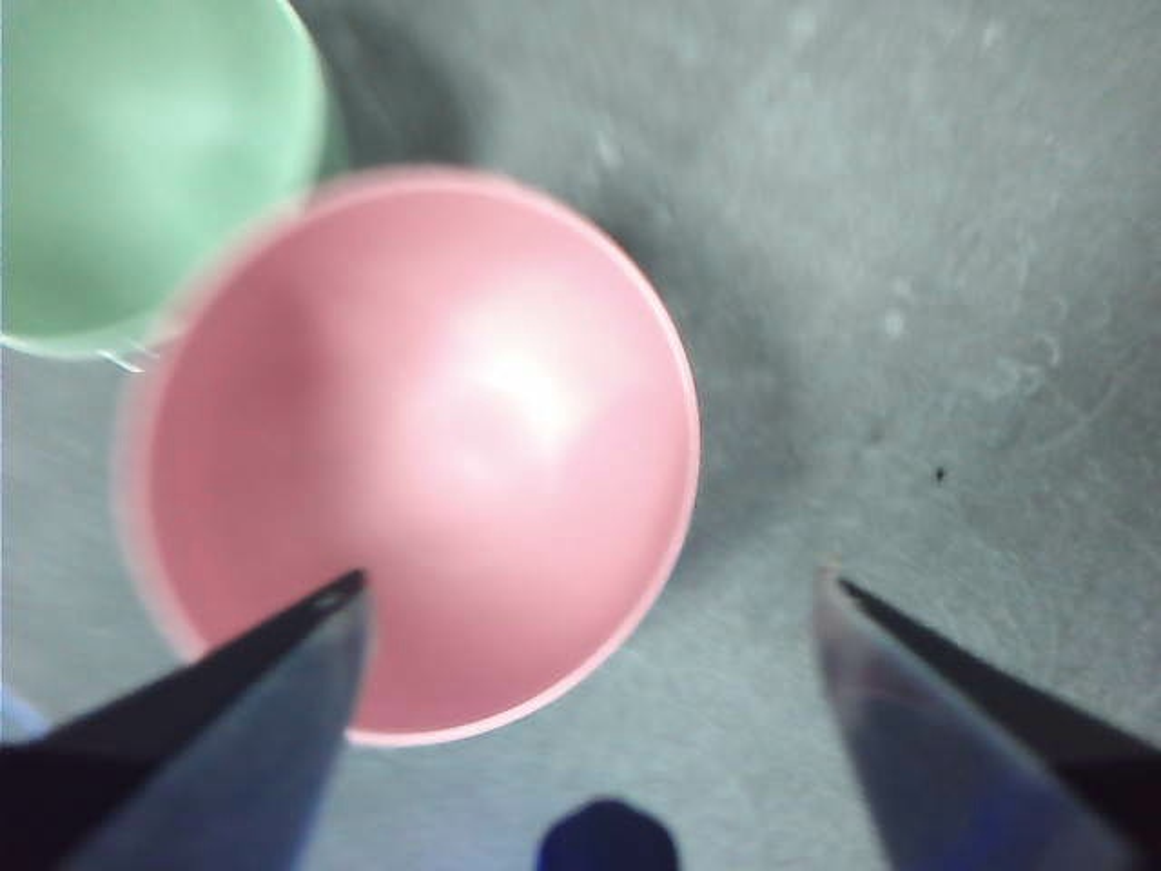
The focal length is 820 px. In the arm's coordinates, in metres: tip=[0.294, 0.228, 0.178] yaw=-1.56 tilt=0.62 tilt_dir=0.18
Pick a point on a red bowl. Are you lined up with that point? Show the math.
Red bowl: at (416, 447)
Where the gripper would land, going straight down: (645, 613)
Offset right in the picture ≈ -0.078 m
Offset up in the picture ≈ 0.056 m
Picture right, in the arm's axes = (cos(yaw), sin(yaw)) = (cos(-1.56), sin(-1.56)) = (0.011, -1.000)
Picture up, in the arm's axes = (-sin(yaw), cos(yaw)) = (1.000, 0.011)
Move = offset right · picture right + offset up · picture up = -0.078 · (0.011, -1.000) + 0.056 · (1.000, 0.011) = (0.055, 0.079) m
Target = tip + move = (0.294, 0.228) + (0.055, 0.079) = (0.349, 0.307) m
Distance to move = √(0.055² + 0.079²) = 0.096 m
Lined up (within 0.02 m)? 0.096 ≥ 0.02, so no
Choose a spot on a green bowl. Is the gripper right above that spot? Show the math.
Green bowl: at (136, 155)
Where the gripper would land, going straight down: (645, 613)
Offset right in the picture ≈ -0.197 m
Offset up in the picture ≈ 0.175 m
Picture right, in the arm's axes = (cos(yaw), sin(yaw)) = (cos(-1.56), sin(-1.56)) = (0.011, -1.000)
Picture up, in the arm's axes = (-sin(yaw), cos(yaw)) = (1.000, 0.011)
Move = offset right · picture right + offset up · picture up = -0.197 · (0.011, -1.000) + 0.175 · (1.000, 0.011) = (0.173, 0.199) m
Target = tip + move = (0.294, 0.228) + (0.173, 0.199) = (0.467, 0.427) m
Distance to move = √(0.173² + 0.199²) = 0.264 m
Lined up (within 0.02 m)? 0.264 ≥ 0.02, so no
